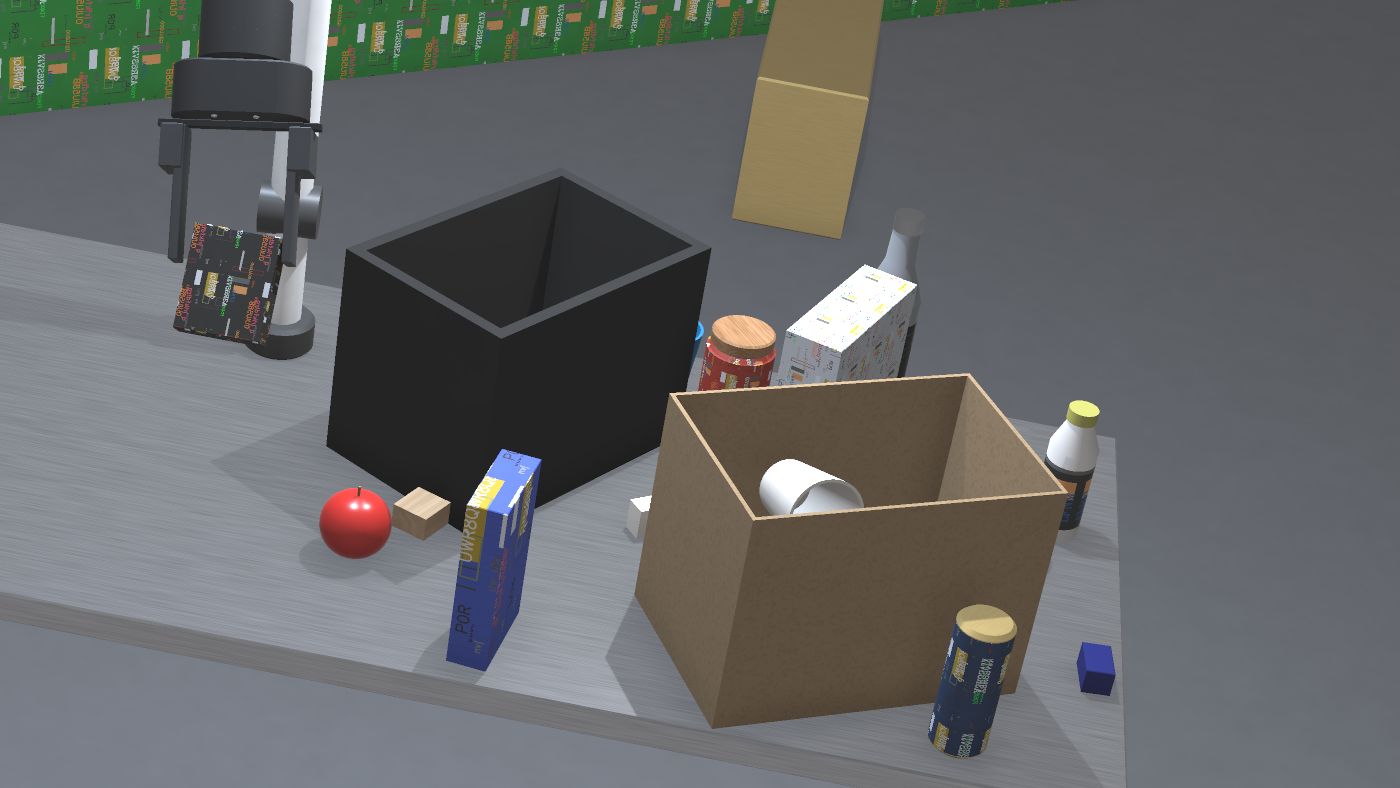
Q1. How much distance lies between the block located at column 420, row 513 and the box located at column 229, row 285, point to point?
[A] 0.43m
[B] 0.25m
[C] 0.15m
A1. A

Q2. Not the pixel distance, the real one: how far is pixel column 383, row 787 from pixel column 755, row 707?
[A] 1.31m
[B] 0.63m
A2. A

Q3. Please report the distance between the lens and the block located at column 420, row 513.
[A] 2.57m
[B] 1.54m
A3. A

